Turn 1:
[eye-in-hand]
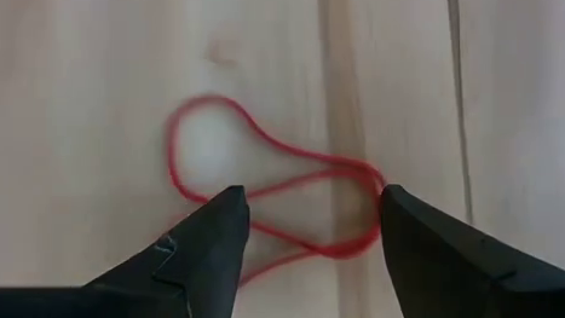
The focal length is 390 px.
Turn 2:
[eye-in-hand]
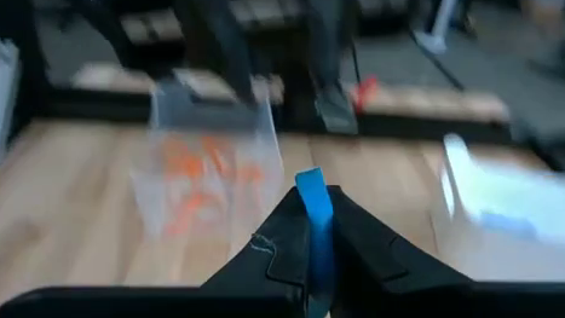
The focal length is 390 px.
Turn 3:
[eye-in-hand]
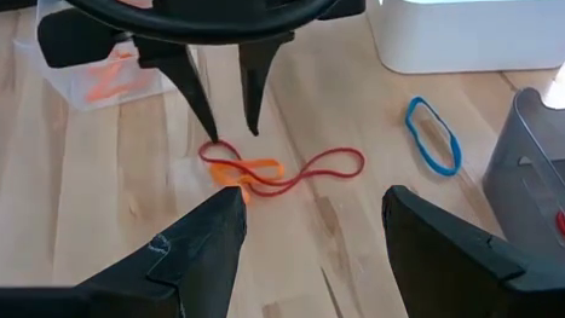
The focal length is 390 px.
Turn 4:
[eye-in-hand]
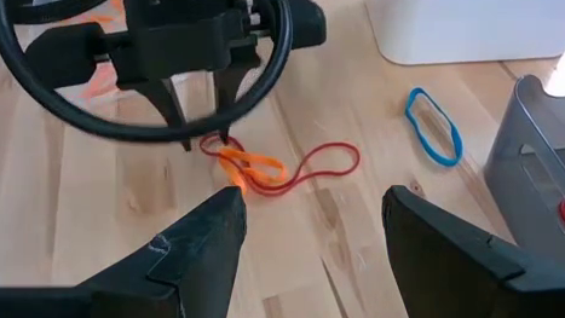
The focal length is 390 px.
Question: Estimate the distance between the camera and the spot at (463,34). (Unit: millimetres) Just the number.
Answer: 334

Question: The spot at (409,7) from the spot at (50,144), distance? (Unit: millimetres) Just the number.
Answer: 319

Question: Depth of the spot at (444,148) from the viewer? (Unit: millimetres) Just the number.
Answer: 310

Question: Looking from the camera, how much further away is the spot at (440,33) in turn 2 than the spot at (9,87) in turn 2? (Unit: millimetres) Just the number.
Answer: 3467

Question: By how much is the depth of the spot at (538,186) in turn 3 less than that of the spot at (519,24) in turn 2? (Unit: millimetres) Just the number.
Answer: 4215

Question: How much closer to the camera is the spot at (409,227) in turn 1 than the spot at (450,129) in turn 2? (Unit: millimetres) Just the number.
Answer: 519

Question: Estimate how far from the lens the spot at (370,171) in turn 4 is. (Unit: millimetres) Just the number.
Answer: 301

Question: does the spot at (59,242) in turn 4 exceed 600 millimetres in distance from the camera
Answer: nope

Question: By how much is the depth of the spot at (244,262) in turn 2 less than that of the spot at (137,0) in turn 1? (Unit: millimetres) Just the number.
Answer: 62

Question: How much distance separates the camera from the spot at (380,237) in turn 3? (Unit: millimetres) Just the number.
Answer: 275

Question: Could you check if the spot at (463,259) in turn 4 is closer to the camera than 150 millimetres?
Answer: yep

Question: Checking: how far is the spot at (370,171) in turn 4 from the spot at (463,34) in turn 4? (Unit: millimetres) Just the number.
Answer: 151

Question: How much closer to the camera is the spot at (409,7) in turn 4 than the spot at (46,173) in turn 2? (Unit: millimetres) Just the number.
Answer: 136

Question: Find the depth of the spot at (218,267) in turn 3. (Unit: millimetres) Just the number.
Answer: 79

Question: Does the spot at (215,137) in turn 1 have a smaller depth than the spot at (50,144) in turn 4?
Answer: yep

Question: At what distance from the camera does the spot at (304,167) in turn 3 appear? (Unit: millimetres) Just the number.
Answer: 312

